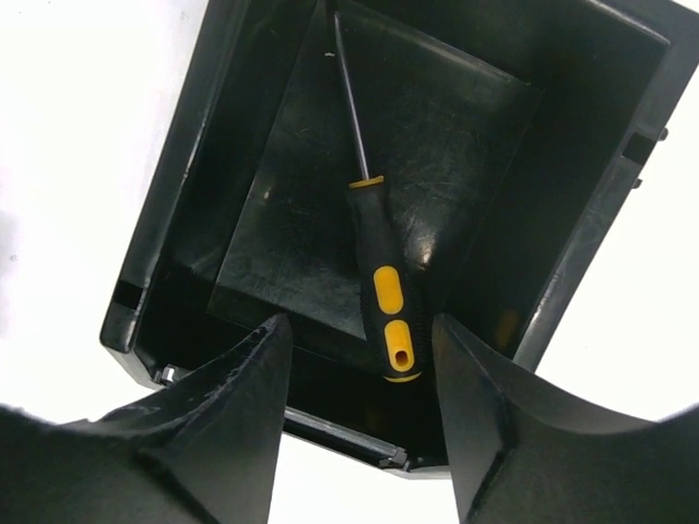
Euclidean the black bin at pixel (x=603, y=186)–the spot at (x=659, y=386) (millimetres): 152
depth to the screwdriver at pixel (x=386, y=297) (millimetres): 189
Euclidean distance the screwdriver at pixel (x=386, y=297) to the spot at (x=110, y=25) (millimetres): 163
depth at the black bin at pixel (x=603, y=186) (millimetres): 130
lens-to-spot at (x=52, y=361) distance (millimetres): 229
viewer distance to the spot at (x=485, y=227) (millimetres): 207
